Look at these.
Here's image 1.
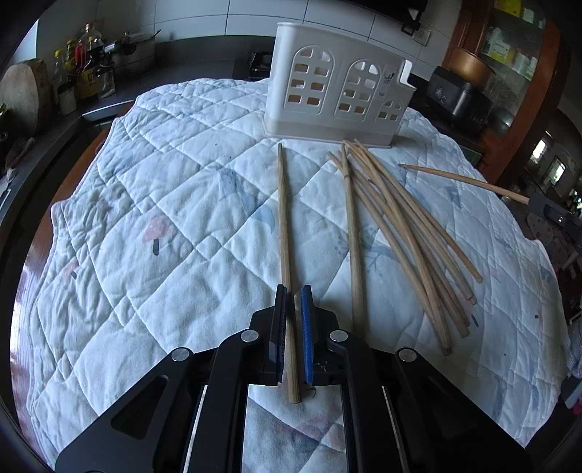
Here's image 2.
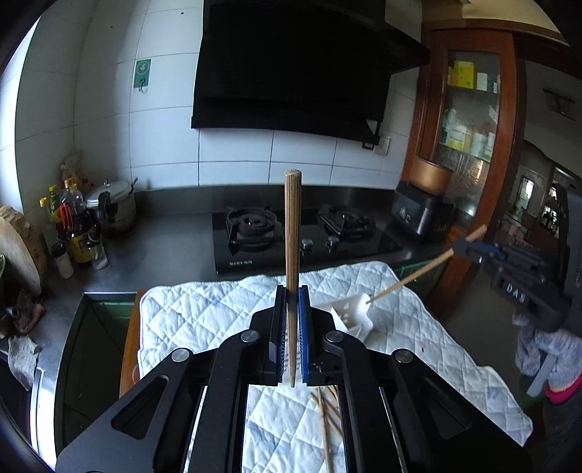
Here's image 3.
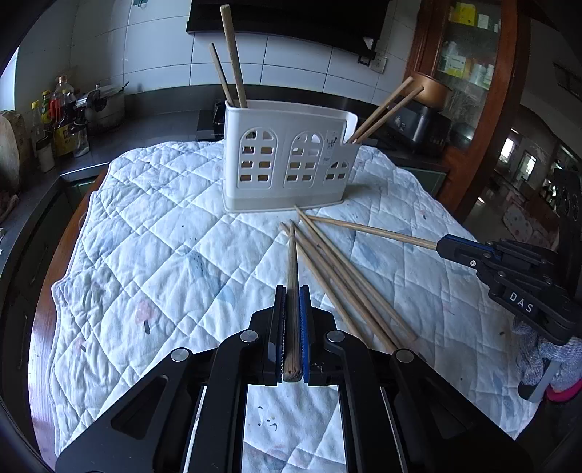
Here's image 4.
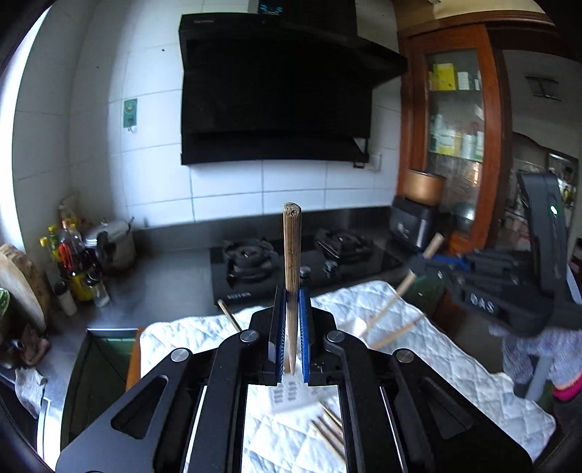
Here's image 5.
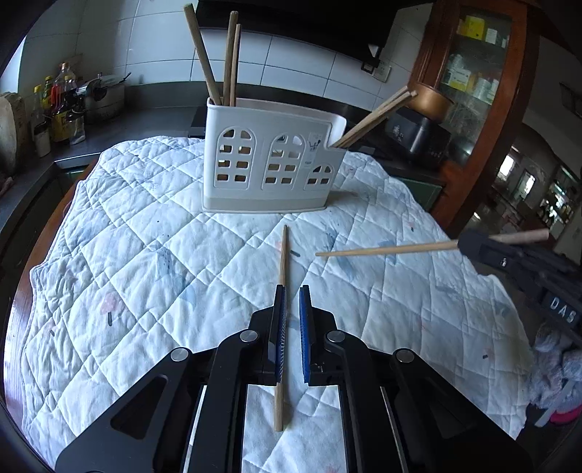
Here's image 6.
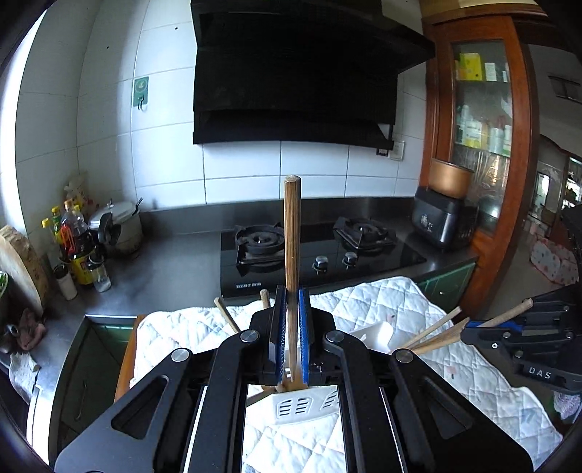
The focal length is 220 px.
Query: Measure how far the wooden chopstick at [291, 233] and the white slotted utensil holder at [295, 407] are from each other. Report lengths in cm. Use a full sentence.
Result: The distance from the wooden chopstick at [291, 233] to the white slotted utensil holder at [295, 407] is 25 centimeters.
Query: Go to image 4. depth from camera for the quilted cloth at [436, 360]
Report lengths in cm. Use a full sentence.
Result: The distance between the camera and the quilted cloth at [436, 360] comes out to 38 centimeters.
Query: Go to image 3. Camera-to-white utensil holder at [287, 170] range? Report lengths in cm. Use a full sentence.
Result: The distance between the camera and the white utensil holder at [287, 170] comes out to 28 centimeters.
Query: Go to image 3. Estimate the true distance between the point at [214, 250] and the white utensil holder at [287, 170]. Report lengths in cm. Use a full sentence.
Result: The direct distance between the point at [214, 250] and the white utensil holder at [287, 170] works out to 13 centimeters.
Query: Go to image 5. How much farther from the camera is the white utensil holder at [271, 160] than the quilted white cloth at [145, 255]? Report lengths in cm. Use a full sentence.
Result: The front-to-back separation from the quilted white cloth at [145, 255] back to the white utensil holder at [271, 160] is 5 centimeters.
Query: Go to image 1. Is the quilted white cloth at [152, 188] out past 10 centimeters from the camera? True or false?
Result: True.
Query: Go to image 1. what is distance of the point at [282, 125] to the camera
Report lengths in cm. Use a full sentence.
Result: Measured from the camera, the point at [282, 125] is 24 centimeters away.
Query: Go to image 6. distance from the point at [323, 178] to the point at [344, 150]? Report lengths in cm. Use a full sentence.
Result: Measured in 3D, the distance from the point at [323, 178] to the point at [344, 150] is 17 centimeters.
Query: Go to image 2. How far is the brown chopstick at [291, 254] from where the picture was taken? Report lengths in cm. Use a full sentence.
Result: The depth of the brown chopstick at [291, 254] is 11 centimeters.
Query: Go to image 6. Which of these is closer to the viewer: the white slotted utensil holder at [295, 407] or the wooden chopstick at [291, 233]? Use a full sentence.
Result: Between the white slotted utensil holder at [295, 407] and the wooden chopstick at [291, 233], the one closer to the camera is the wooden chopstick.
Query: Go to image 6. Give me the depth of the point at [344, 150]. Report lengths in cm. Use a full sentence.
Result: The depth at the point at [344, 150] is 97 centimeters.
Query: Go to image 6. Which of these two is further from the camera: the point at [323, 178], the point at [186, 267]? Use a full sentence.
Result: For the point at [323, 178] versus the point at [186, 267], the deeper object is the point at [323, 178].
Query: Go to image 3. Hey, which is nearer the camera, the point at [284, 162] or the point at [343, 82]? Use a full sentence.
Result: Of the point at [284, 162] and the point at [343, 82], nearest the camera position is the point at [284, 162].
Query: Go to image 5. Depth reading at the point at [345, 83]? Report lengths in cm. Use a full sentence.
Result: The camera sees the point at [345, 83] at a depth of 94 centimeters.
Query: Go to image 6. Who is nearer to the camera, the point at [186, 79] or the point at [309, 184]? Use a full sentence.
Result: Of the point at [186, 79] and the point at [309, 184], the shallower in depth is the point at [186, 79].
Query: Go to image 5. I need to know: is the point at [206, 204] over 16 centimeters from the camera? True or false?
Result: True.
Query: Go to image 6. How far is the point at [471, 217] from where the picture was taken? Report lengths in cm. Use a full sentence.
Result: The point at [471, 217] has a depth from the camera of 75 centimeters.
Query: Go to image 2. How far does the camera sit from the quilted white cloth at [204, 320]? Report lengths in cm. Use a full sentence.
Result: Looking through the camera, the quilted white cloth at [204, 320] is about 44 centimeters away.
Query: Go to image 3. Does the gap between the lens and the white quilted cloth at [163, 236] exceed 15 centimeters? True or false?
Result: True.
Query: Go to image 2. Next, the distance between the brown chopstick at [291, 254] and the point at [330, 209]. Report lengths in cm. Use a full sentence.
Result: The direct distance between the brown chopstick at [291, 254] and the point at [330, 209] works out to 92 centimeters.
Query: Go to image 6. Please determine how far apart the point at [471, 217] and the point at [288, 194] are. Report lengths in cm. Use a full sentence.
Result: The estimated distance from the point at [288, 194] to the point at [471, 217] is 101 centimeters.
